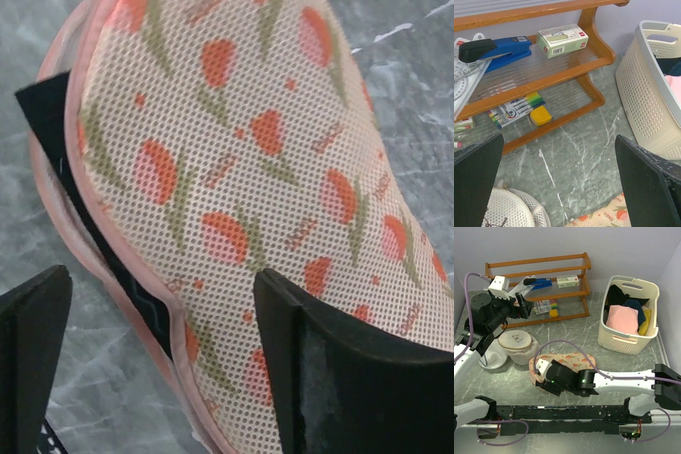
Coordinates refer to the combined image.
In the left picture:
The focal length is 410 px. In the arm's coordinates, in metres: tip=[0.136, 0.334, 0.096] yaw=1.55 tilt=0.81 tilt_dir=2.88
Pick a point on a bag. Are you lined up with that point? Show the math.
Bag: pixel (262, 161)
Going straight down, the gripper lands at: (144, 256)
Error right in the image ≈ 0.063 m
Error up in the image ≈ 0.045 m
Image right, in the arm's axes = (cos(yaw), sin(yaw)) = (cos(1.55), sin(1.55)) = (0.021, 1.000)
Image up, in the arm's axes = (-sin(yaw), cos(yaw)) = (-1.000, 0.021)
Move = error right × image right + error up × image up = 0.063 × (0.021, 1.000) + 0.045 × (-1.000, 0.021) = (-0.044, 0.064) m
Target = tip + move = (0.136, 0.334) + (-0.044, 0.064) = (0.092, 0.398) m
Length of the move = √((-0.044)² + 0.064²) = 0.078 m
Lined up (within 0.02 m)? 0.078 ≥ 0.02, so no
